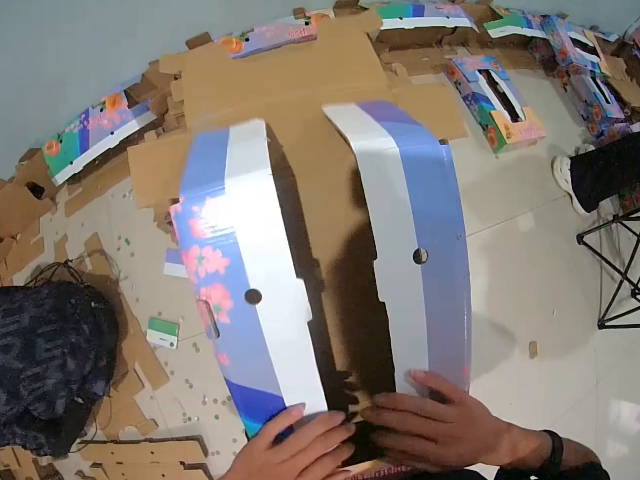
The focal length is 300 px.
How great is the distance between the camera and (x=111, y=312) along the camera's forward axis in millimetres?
818

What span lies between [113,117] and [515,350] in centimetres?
149.3

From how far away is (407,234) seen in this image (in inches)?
9.93

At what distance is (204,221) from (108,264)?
0.91 m

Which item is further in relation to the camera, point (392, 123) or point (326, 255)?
point (326, 255)

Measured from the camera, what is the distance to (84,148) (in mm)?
780

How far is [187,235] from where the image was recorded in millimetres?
234

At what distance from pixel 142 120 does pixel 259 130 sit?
32.12 inches

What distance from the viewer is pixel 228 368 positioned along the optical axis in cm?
25.3

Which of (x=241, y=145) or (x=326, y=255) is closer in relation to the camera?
(x=241, y=145)

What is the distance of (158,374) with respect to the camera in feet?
2.59

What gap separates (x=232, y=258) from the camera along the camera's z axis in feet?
0.79

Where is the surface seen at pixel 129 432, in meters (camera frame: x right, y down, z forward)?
(-0.645, 0.643, 0.724)

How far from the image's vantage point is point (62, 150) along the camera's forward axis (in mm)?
770

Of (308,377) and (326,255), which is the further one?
(326,255)

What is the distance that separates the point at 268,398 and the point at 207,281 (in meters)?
0.13

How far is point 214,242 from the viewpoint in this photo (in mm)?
237

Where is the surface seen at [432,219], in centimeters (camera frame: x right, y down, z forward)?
(9.8, -2.0, 25.3)

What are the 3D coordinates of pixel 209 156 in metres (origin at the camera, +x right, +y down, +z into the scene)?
(-0.101, -0.081, 0.265)

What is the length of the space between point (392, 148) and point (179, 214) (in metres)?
0.18

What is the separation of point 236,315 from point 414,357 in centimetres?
17.2
